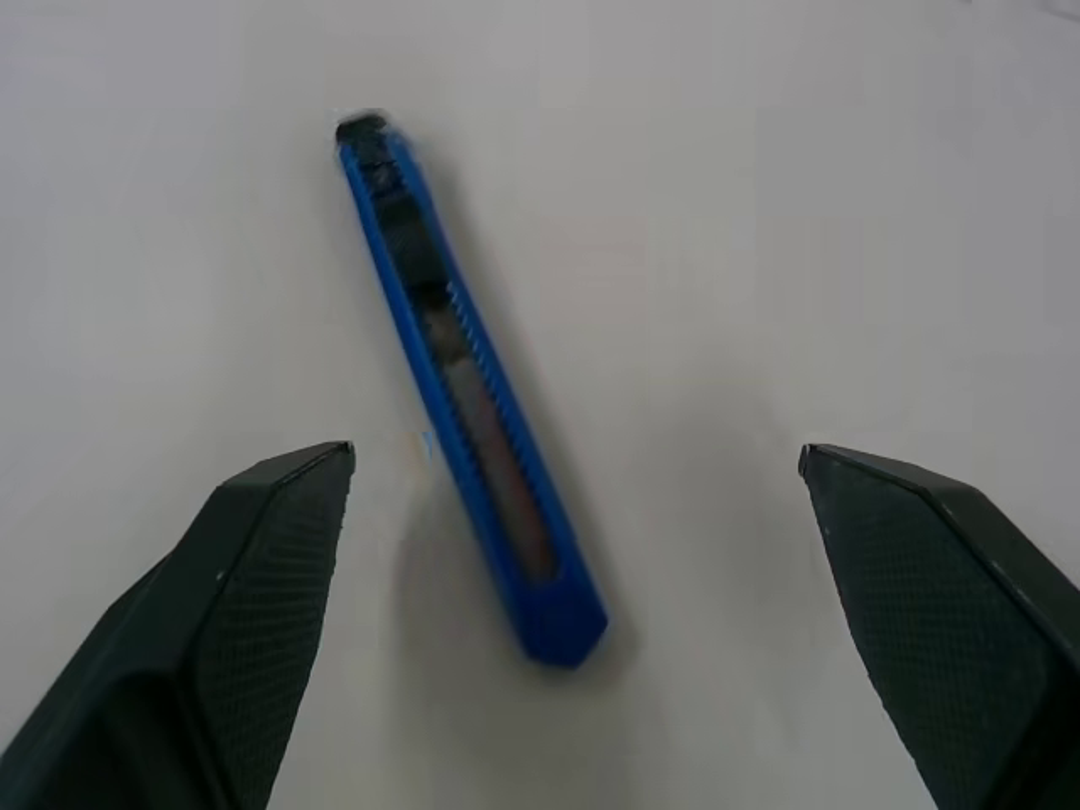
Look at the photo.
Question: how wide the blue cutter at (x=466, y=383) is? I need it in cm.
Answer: About 1.6 centimeters.

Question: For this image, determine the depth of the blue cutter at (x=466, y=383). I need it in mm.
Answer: About 126 millimeters.

